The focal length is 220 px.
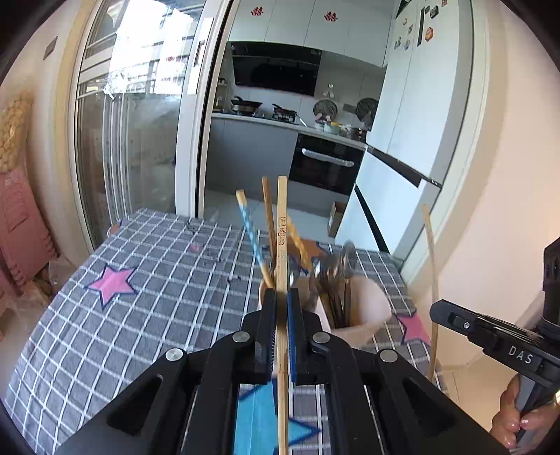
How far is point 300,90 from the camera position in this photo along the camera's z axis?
184.5cm

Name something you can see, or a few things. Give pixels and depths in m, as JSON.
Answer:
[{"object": "tabletop", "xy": [147, 280], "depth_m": 0.345}]

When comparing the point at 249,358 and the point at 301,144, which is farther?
the point at 301,144

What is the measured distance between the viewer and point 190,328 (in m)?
0.292

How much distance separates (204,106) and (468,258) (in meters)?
0.750

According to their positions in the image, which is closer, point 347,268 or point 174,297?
point 347,268

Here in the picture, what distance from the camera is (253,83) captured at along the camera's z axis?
6.047 feet

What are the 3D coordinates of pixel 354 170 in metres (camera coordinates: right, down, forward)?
(0.640, -0.615, 1.788)

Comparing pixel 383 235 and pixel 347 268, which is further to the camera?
pixel 383 235

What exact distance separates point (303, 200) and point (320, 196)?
0.517 feet

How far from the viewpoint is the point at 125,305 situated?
285mm

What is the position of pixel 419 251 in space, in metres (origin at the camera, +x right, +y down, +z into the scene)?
(0.359, 0.032, 0.484)

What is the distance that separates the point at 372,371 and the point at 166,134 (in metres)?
0.653

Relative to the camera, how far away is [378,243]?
77.1cm

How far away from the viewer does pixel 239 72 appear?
1.763 m

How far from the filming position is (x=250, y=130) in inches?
67.95

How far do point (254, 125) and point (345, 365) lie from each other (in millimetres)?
1956

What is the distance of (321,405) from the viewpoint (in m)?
0.227
